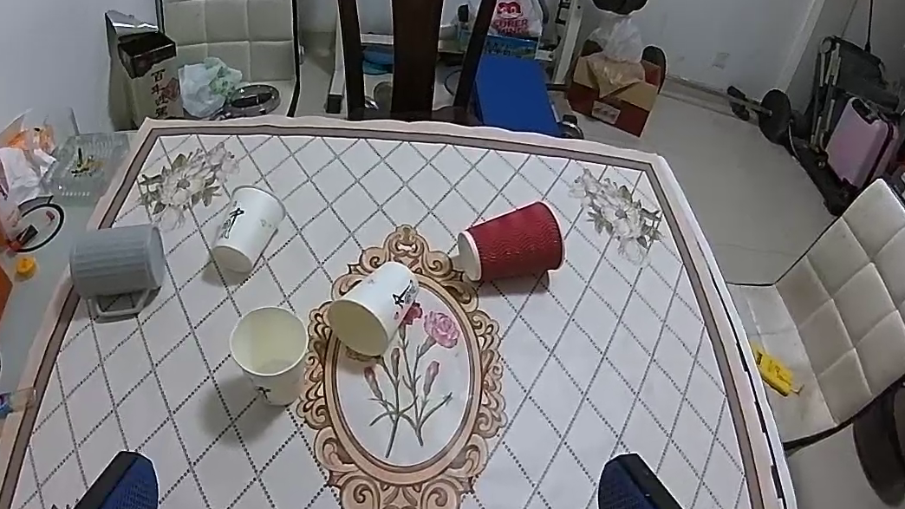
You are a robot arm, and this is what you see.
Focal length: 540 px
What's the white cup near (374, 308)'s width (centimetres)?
Something like 6.2 cm.
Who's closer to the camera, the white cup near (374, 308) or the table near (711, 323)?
Pretty sure it's the white cup.
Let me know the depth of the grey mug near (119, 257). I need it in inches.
21.7 in.
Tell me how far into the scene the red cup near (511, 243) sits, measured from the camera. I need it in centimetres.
59.6 cm or so.
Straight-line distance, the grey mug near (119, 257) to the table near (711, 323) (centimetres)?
Best guess: 74.5 cm.
